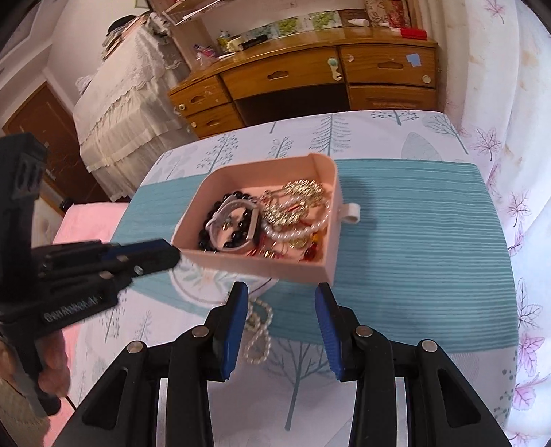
If you stretched a string from pixel (378, 232) straight to pixel (250, 181), how long would it be? Reply in plain English.
Just about 0.178 metres.
For my depth test, please say which of pixel (99, 151) and pixel (201, 66) is the farther object. Reply in plain English.
Pixel (99, 151) lies farther out.
Which is more close to camera, pixel (250, 181) or pixel (442, 235)? Reply in plain English.
Pixel (442, 235), it seems.
